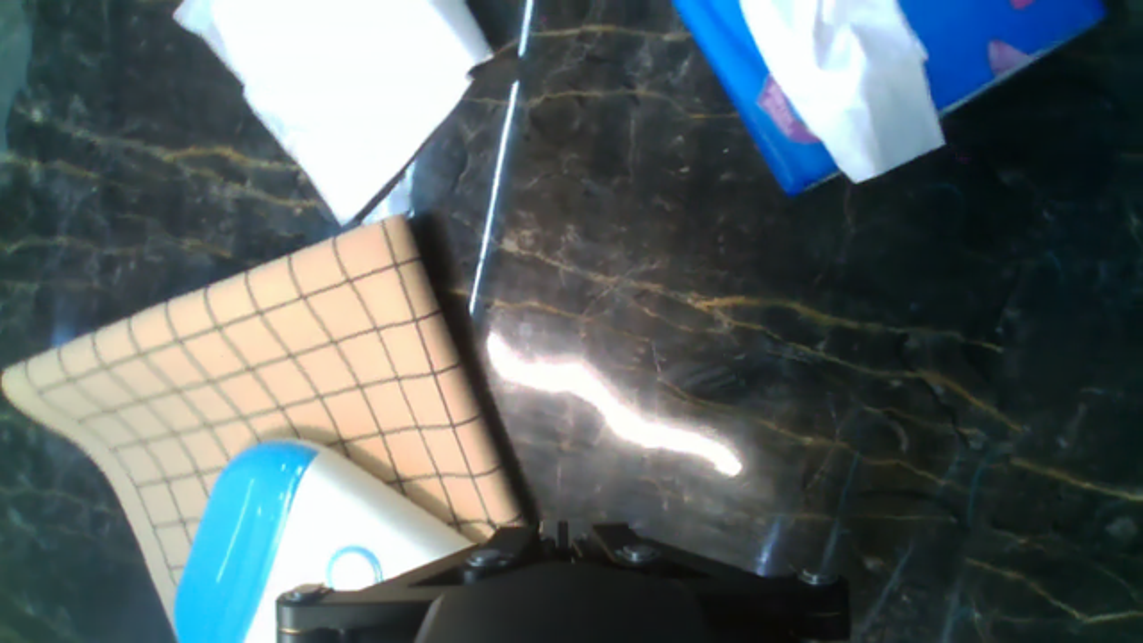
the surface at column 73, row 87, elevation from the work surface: 0.0 inches
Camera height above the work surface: 11.8 inches
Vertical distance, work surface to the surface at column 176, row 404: 0.6 inches
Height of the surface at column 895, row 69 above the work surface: 1.9 inches
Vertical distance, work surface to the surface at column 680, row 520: 0.0 inches
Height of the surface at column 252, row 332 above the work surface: 0.9 inches
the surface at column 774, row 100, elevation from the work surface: 1.9 inches
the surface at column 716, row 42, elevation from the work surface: 1.8 inches
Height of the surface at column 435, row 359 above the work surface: 0.7 inches
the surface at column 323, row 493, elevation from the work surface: 1.2 inches
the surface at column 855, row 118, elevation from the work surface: 2.0 inches
